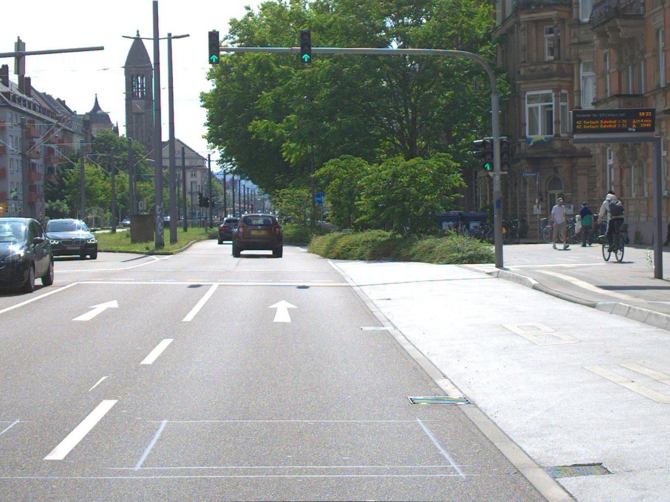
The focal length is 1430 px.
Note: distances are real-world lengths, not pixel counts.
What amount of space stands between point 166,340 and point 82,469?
359 inches

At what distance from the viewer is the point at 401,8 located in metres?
78.3

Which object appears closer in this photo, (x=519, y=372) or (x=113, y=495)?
(x=113, y=495)

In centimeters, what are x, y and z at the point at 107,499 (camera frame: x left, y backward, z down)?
(125, -787, 136)

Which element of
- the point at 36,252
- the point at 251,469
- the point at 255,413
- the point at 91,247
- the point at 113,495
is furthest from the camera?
the point at 91,247

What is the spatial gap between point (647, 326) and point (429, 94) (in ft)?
195

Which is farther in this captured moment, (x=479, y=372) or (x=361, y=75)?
(x=361, y=75)

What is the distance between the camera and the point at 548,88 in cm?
7318

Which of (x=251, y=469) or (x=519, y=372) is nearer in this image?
(x=251, y=469)

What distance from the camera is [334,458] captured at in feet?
30.2

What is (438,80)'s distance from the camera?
75.1 m

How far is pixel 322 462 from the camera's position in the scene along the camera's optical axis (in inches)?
357

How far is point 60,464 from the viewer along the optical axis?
29.0 feet

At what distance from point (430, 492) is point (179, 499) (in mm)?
1403

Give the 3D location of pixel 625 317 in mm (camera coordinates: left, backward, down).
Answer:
(-3978, -19672, 910)

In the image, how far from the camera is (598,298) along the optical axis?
22797 mm

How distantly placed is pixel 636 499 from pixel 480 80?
236 feet

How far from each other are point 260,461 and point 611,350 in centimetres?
713

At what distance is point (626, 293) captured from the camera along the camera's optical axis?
23859 millimetres

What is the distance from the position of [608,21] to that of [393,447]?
2020 inches

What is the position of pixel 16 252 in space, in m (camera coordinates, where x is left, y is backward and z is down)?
(6.21, -27.99, 0.04)

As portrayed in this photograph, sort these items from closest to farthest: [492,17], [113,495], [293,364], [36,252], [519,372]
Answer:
[113,495], [519,372], [293,364], [36,252], [492,17]

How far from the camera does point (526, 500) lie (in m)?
7.76
